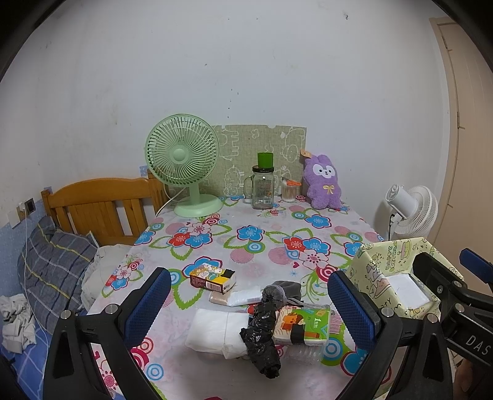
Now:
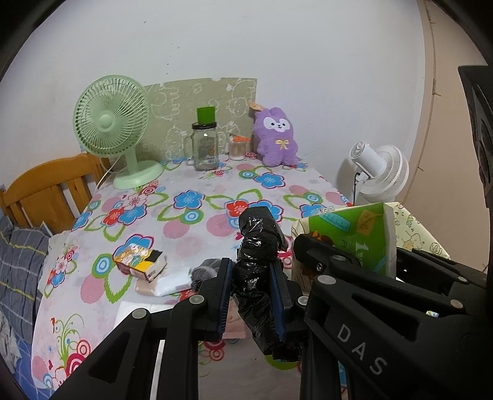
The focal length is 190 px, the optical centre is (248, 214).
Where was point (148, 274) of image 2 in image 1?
[224, 287]
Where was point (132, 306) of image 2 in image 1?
[210, 312]
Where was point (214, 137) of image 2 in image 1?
[271, 180]
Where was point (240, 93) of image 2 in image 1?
[292, 140]
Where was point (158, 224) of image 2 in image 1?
[225, 250]
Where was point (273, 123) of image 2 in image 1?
[321, 170]
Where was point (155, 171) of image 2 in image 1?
[216, 205]
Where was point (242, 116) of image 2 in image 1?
[294, 162]
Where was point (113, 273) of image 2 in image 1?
[183, 285]
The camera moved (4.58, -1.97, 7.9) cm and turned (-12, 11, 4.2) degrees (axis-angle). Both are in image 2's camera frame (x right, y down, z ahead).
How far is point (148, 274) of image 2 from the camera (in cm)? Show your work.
In image 1: (224, 287)
Lens distortion: too large to triangulate
Depth by eye ≈ 22.9 cm
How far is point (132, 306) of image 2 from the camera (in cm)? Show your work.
In image 1: (210, 312)
Lens distortion: too large to triangulate
Depth by eye ≈ 19.1 cm
